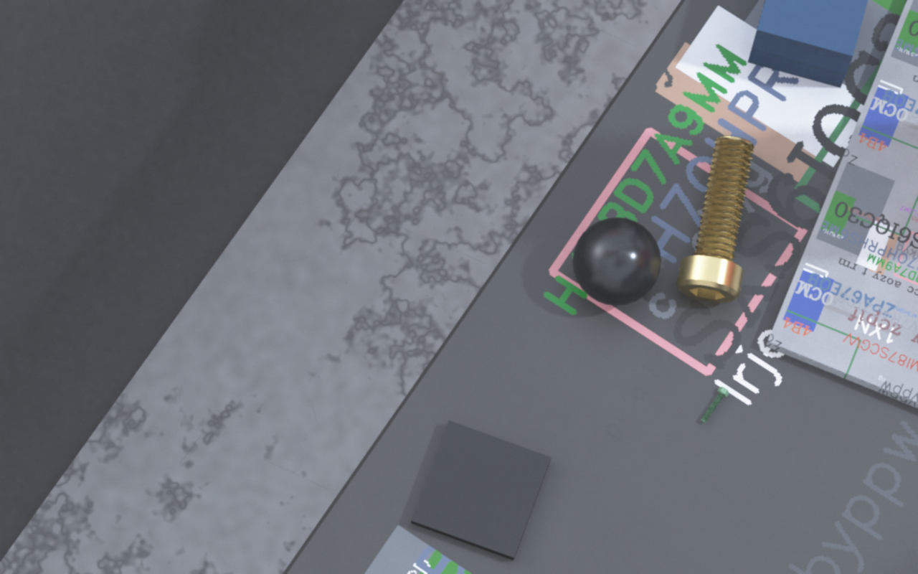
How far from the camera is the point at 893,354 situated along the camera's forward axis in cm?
168.3

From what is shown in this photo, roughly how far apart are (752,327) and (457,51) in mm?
895

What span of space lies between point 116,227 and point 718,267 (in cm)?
61.9

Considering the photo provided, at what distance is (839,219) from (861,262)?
2.4 cm

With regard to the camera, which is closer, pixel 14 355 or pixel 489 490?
pixel 489 490

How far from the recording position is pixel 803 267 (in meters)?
1.694

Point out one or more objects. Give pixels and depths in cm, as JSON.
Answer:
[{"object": "ball", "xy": [617, 261], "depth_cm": 166.0}]

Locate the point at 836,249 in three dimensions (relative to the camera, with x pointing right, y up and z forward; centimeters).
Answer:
(18.4, 1.8, 169.7)

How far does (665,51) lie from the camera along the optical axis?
1.733 meters

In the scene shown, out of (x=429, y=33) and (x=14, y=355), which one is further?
(x=429, y=33)

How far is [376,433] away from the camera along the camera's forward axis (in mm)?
2480

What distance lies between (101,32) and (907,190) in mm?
468

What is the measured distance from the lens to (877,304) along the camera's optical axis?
5.544ft

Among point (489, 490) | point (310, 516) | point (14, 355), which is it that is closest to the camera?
point (489, 490)

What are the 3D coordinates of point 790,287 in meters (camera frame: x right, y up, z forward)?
(0.161, 0.000, 1.691)

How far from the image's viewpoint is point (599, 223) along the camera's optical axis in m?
1.674

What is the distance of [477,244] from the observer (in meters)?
2.519

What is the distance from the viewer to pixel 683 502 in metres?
1.672
